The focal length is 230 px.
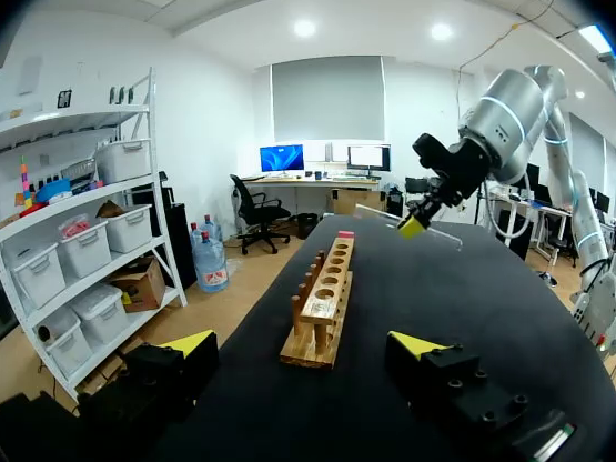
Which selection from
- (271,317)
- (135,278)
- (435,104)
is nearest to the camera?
(271,317)

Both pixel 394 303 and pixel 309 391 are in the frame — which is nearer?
pixel 309 391

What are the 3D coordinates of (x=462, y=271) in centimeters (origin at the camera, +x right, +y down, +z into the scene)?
(37.3, 9.0, 46.9)

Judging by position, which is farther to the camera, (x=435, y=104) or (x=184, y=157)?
(x=435, y=104)

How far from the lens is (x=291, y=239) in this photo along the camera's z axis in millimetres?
2812

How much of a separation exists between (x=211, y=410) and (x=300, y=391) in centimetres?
10.3

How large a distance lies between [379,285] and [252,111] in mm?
3175

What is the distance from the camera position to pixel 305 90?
260.4cm

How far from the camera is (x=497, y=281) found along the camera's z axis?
1.347 ft

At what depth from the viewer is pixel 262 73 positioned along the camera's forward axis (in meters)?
2.662

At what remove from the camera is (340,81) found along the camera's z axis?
2436 mm

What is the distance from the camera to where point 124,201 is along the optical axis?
1417 millimetres

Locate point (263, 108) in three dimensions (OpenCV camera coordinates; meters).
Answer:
(-0.590, -1.694, 2.859)

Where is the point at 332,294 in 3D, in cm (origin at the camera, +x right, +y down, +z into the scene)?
(3.0, 7.6, 27.2)

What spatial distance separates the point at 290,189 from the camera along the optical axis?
3040 millimetres

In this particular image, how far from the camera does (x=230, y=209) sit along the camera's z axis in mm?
2847

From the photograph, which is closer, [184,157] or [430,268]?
[430,268]

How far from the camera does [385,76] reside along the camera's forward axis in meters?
2.268

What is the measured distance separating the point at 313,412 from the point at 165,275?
5.774 feet

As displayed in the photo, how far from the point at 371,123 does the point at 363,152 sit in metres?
0.378

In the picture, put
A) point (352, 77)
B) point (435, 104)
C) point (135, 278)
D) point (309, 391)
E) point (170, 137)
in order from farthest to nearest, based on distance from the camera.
point (352, 77)
point (435, 104)
point (170, 137)
point (135, 278)
point (309, 391)

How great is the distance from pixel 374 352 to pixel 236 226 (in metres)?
2.942

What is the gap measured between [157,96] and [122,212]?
1197 millimetres
